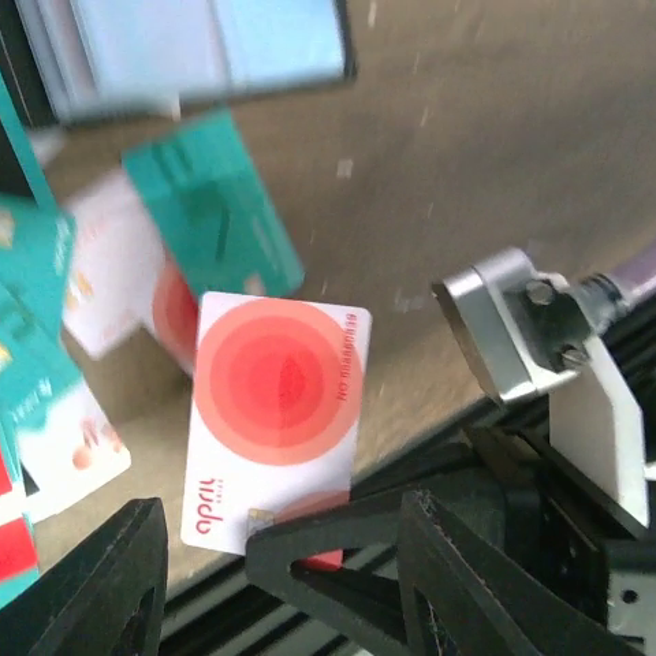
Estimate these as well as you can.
Input: Grasp planning: width of the red circle at (278,397)? I need it in centimeters.
Output: 5.1 cm
Input: Tell me how far into the scene the red circle at (278,397) sits, measured from the camera. I need it in centimeters.
Output: 16.8 cm
